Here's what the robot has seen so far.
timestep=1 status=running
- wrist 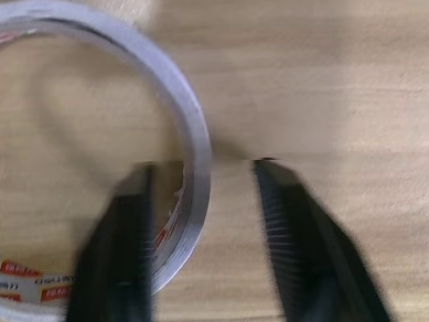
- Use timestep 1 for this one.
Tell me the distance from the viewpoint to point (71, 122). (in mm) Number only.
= 147
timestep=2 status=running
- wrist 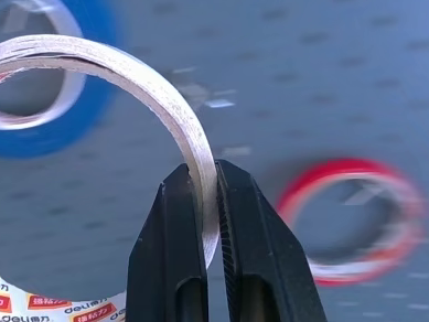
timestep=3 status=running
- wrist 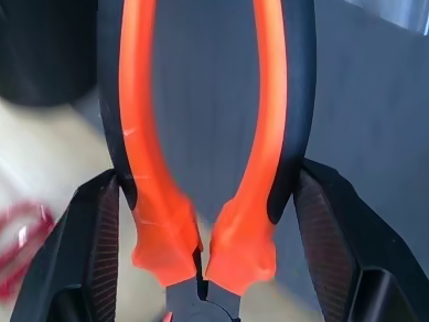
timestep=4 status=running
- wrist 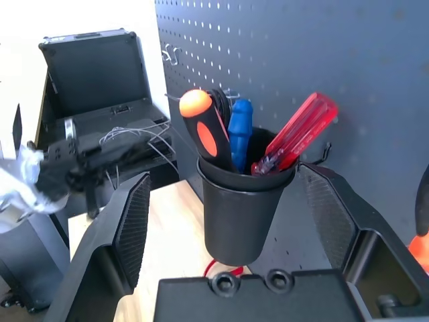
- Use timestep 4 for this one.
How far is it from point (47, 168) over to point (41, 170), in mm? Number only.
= 6
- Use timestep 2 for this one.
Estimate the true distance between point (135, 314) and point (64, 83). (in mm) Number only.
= 209
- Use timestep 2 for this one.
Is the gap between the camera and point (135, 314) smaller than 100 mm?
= Yep.
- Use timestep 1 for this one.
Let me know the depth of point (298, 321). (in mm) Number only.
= 98
